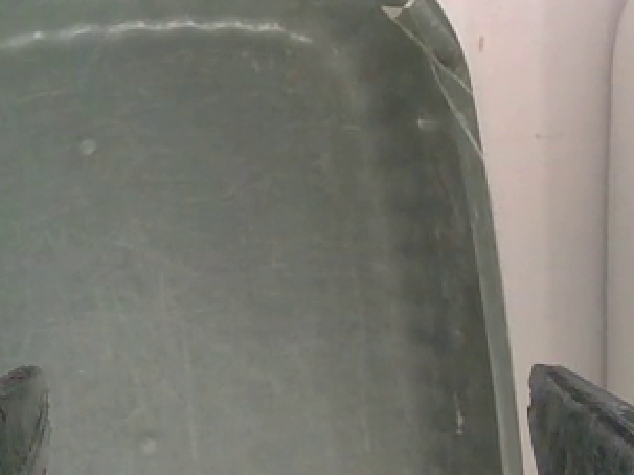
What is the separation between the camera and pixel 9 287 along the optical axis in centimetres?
29.9

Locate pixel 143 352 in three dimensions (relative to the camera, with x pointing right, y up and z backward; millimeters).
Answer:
(-68, -45, -314)

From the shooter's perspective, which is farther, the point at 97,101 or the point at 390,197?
the point at 390,197

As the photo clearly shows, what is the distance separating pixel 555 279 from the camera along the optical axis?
1.171 feet

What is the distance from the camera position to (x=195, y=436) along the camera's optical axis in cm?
32.2

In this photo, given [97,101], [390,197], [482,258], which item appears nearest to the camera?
[482,258]

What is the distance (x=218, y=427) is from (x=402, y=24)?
0.170 metres

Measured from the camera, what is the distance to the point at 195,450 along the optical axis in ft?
1.059

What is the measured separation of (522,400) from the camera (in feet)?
1.164

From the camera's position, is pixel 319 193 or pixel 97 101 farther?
pixel 319 193

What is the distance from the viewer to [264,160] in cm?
31.8

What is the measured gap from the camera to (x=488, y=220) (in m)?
0.279

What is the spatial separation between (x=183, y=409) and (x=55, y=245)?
0.081 meters

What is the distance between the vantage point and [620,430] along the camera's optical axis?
0.109m

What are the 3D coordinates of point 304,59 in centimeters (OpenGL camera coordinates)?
(-0.5, 6.8, -31.7)

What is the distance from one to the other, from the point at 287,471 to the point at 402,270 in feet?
0.315

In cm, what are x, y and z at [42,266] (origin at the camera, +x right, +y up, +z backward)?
(-10.2, -1.1, -30.1)

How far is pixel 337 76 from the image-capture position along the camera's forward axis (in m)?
0.319

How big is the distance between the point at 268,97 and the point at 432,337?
0.113m

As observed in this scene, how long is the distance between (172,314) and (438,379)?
4.28 inches

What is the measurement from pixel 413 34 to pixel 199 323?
135 millimetres

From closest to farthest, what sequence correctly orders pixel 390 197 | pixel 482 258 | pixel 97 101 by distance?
1. pixel 482 258
2. pixel 97 101
3. pixel 390 197

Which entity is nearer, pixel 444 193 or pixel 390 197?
pixel 444 193
